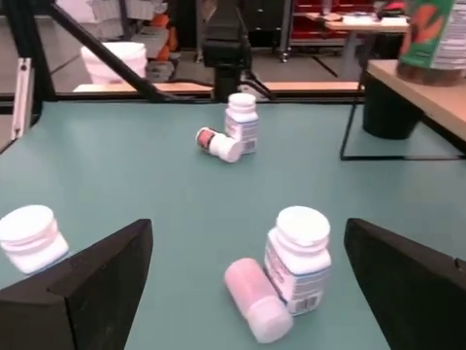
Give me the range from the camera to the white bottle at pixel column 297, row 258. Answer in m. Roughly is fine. 0.23 m or so.
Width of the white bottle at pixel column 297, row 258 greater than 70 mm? No.
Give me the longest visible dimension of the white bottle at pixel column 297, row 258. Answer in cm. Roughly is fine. Roughly 9 cm at its longest.
